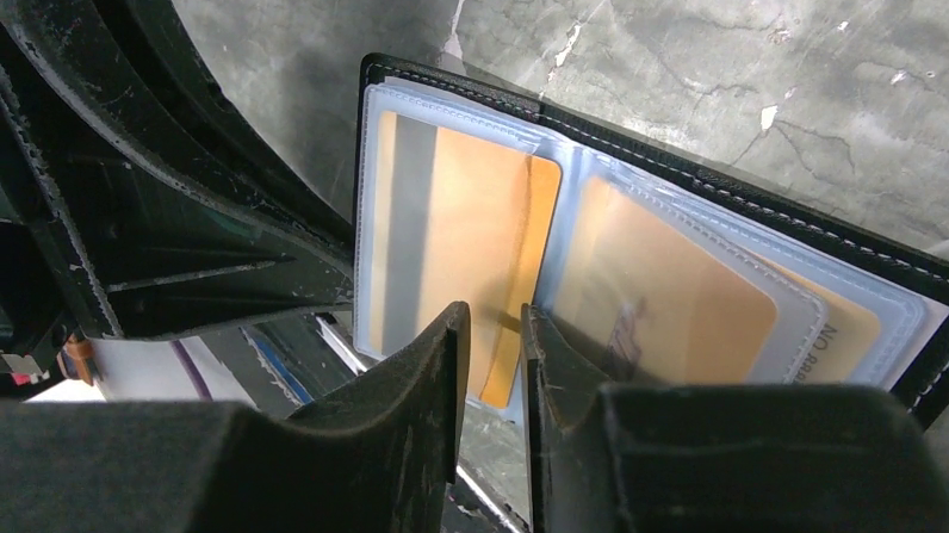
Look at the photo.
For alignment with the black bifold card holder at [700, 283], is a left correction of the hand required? No.
